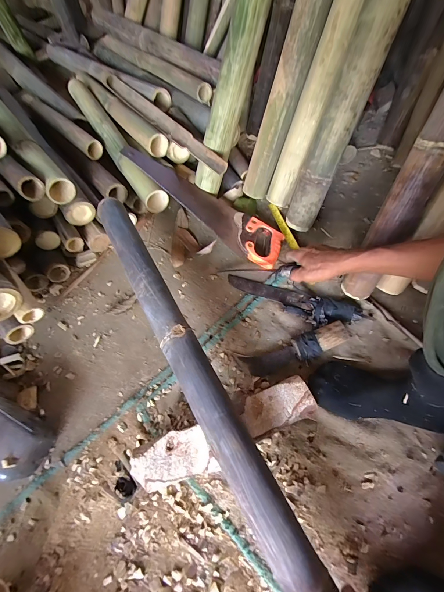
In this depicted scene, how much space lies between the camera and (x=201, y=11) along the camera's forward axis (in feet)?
3.483

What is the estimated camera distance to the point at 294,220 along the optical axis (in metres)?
0.706

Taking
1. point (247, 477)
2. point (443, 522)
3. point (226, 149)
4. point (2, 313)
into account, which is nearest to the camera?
point (247, 477)

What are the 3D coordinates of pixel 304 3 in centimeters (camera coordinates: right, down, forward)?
(15.6, -55.2, 52.3)

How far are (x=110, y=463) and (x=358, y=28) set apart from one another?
0.907 m

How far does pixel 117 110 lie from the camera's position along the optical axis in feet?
2.806

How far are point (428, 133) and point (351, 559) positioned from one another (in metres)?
0.679

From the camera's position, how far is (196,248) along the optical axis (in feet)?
2.431

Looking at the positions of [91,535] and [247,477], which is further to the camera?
[91,535]

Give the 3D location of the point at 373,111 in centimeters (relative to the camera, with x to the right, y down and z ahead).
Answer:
(52.4, -63.4, 95.3)

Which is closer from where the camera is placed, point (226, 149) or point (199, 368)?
point (199, 368)

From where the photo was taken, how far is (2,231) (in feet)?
1.719

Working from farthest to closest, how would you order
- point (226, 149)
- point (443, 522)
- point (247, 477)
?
point (226, 149) → point (443, 522) → point (247, 477)

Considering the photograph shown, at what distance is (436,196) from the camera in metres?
0.490

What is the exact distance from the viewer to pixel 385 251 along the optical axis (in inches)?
17.39

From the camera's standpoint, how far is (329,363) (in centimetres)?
56.6

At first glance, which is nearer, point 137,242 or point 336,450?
point 336,450

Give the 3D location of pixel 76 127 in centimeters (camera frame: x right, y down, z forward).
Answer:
(-42.4, -49.1, 80.6)

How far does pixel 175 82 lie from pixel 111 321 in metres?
0.772

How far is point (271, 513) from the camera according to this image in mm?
367

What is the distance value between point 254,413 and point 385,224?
42.8cm

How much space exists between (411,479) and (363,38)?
763mm

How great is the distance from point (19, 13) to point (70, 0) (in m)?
0.574
